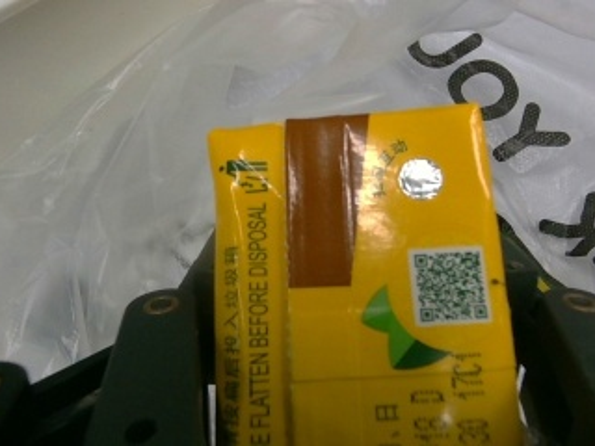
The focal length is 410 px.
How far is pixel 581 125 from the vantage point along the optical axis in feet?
0.488

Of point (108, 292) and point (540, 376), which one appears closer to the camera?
point (540, 376)

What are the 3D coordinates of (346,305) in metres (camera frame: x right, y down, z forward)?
(0.008, 0.014, 0.067)

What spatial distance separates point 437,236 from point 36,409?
6.8cm

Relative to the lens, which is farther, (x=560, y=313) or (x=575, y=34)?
(x=575, y=34)

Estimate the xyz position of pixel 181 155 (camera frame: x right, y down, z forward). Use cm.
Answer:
(-4.6, -2.7, 16.5)

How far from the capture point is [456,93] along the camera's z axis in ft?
0.516

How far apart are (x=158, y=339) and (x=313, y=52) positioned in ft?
0.474

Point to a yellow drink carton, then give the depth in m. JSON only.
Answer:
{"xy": [369, 279], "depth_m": 0.067}

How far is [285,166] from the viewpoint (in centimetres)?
7.2

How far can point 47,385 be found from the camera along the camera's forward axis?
0.216ft

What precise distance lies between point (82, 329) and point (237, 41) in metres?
0.129

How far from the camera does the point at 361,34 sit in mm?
174

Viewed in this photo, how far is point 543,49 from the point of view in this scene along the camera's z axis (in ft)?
0.511

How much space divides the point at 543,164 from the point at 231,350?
14.0cm

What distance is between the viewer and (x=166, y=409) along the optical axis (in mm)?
52

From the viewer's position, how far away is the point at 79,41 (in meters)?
0.128

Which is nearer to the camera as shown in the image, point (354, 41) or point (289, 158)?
point (289, 158)
